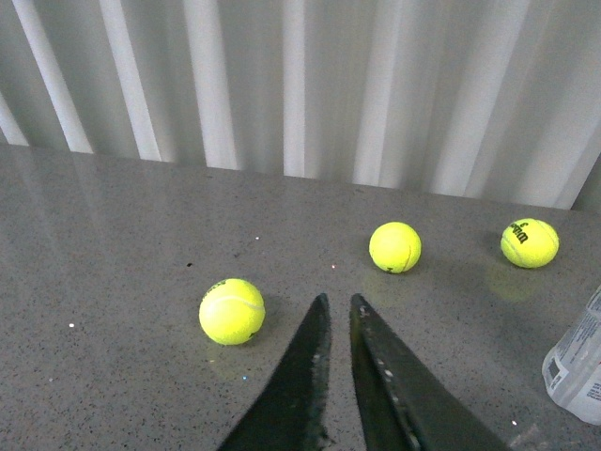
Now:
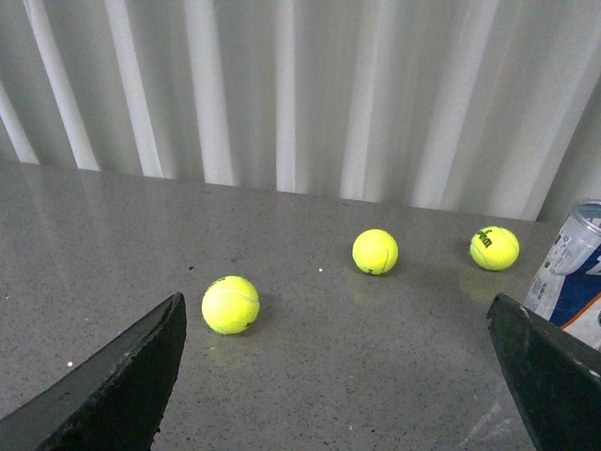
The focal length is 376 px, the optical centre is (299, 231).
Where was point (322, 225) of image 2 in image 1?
[334, 214]
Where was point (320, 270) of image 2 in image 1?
[333, 267]
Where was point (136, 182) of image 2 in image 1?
[132, 166]
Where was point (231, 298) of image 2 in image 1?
[232, 306]
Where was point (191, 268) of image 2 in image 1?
[189, 264]
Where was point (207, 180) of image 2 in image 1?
[208, 164]
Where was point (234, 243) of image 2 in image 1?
[237, 236]
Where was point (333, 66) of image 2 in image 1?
[348, 34]
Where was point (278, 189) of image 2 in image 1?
[286, 173]
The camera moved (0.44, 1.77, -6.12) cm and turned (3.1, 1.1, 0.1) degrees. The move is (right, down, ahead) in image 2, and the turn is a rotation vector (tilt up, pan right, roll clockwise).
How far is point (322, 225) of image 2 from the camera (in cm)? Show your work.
In image 1: (334, 214)
Lens distortion: small
With the camera's turn undone = (334, 214) rotated by (-3.1, -1.1, -0.1) degrees = (327, 234)
Parallax in y = 234 − 225 = 9 px, too small to triangulate
Depth ≈ 67.4 cm
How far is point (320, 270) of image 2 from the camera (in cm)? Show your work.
In image 1: (333, 267)
Lens distortion: small
With the camera's turn undone = (333, 267) rotated by (-3.1, -1.1, -0.1) degrees = (326, 288)
Parallax in y = 288 − 270 = 18 px
Pixels from centre = 288 − 231 = 57 px
Depth = (focal length × move down − pixels from centre × move ahead) ÷ parallax = (376 × 1.77 − 57 × (-6.12)) ÷ 18 = (665.52 − (-348.84)) ÷ 18 = 1014.36 ÷ 18 = 56.4 cm
